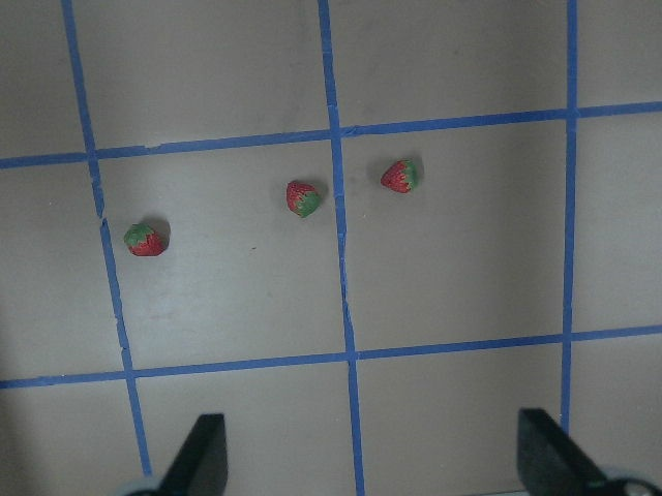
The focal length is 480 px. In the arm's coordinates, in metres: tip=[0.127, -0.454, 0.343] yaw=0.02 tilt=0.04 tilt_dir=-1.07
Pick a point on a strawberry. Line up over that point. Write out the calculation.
Strawberry: at (400, 180)
Spot straight below the gripper: (341, 258)
Error right in the picture ≈ 0.059 m
Error up in the picture ≈ 0.081 m
Picture right, in the arm's axes = (cos(yaw), sin(yaw)) = (cos(0.02), sin(0.02)) = (1.000, 0.020)
Picture up, in the arm's axes = (-sin(yaw), cos(yaw)) = (-0.020, 1.000)
Move = error right × picture right + error up × picture up = 0.059 × (1.000, 0.020) + 0.081 × (-0.020, 1.000) = (0.057, 0.082) m
New position = tip + move = (0.127, -0.454) + (0.057, 0.082) = (0.184, -0.372) m
Length of the move = √(0.057² + 0.082²) = 0.100 m
Lined up already (within 0.02 m)? 0.100 ≥ 0.02, so no
